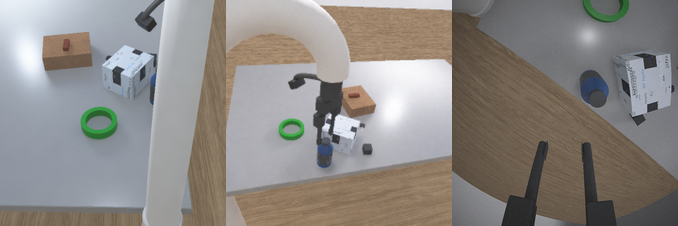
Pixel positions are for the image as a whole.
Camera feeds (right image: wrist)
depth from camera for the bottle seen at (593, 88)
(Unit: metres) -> About 0.215 metres.
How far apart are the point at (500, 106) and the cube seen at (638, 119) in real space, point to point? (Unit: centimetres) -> approx 134.6 centimetres
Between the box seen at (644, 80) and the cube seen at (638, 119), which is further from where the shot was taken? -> The cube, I'd say.
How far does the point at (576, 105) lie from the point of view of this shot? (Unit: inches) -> I'd estimate 48.2 inches.
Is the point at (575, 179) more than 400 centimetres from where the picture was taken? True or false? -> false
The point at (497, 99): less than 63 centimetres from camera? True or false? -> false
